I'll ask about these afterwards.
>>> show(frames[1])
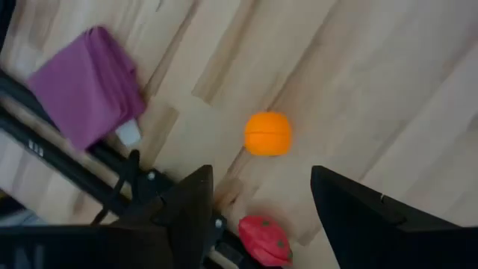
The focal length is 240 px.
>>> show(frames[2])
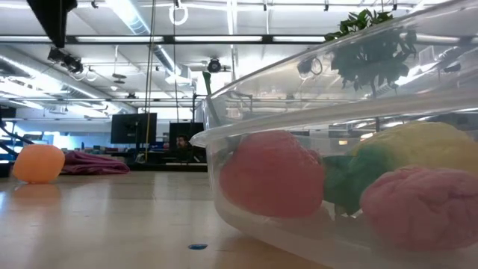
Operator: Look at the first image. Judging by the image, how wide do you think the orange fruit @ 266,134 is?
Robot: approx. 5.2 cm
